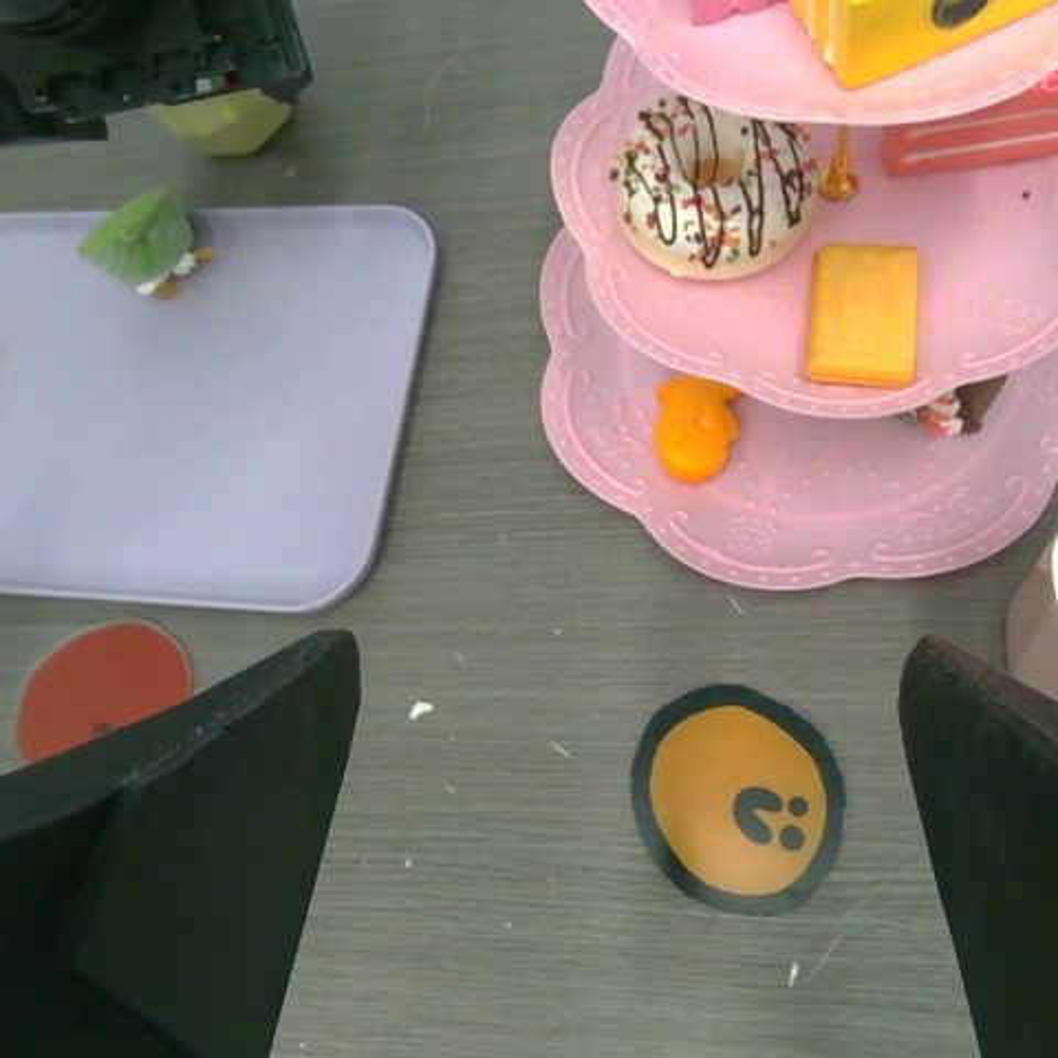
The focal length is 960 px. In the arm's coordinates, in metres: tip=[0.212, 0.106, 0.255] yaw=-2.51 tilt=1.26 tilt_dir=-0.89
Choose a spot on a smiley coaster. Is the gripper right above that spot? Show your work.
Smiley coaster: pixel (739, 794)
Where the gripper would land: (737, 819)
Offset right in the picture ≈ 0.001 m
Offset up in the picture ≈ 0.009 m
Picture right, in the arm's axes = (cos(yaw), sin(yaw)) = (cos(-2.51), sin(-2.51)) = (-0.807, -0.590)
Picture up, in the arm's axes = (-sin(yaw), cos(yaw)) = (0.590, -0.807)
Move = offset right × picture right + offset up × picture up = 0.001 × (-0.807, -0.590) + 0.009 × (0.590, -0.807) = (0.005, -0.008) m
New position = tip + move = (0.212, 0.106) + (0.005, -0.008) = (0.217, 0.098) m
Distance to move = √(0.005² + (-0.008)²) = 0.009 m
Lined up (within 0.02 m)? 0.009 < 0.02, so yes
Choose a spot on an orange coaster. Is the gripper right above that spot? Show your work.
Orange coaster: pixel (111, 677)
Where the gripper would land: (737, 819)
Offset right in the picture ≈ -0.286 m
Offset up in the picture ≈ 0.068 m
Picture right, in the arm's axes = (cos(yaw), sin(yaw)) = (cos(-2.51), sin(-2.51)) = (-0.807, -0.590)
Picture up, in the arm's axes = (-sin(yaw), cos(yaw)) = (0.590, -0.807)
Move = offset right × picture right + offset up × picture up = -0.286 × (-0.807, -0.590) + 0.068 × (0.590, -0.807) = (0.271, 0.114) m
New position = tip + move = (0.212, 0.106) + (0.271, 0.114) = (0.483, 0.220) m
Distance to move = √(0.271² + 0.114²) = 0.294 m
Lined up (within 0.02 m)? 0.294 ≥ 0.02, so no
